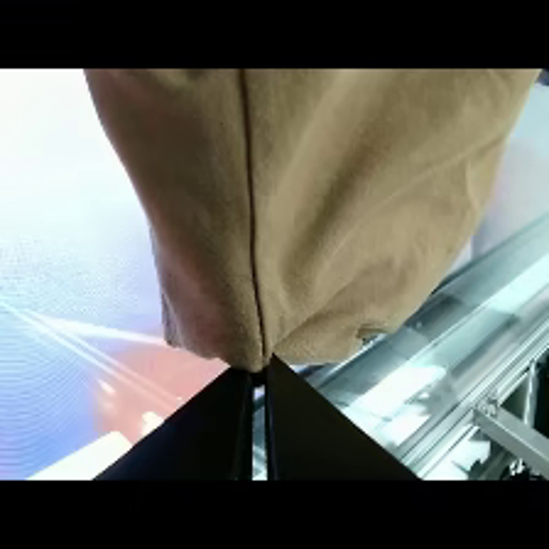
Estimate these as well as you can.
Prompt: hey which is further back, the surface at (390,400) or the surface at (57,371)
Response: surface at (390,400)

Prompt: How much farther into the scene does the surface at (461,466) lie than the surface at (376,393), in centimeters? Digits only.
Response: 12.4

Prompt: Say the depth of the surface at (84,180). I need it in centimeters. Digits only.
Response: 21.1

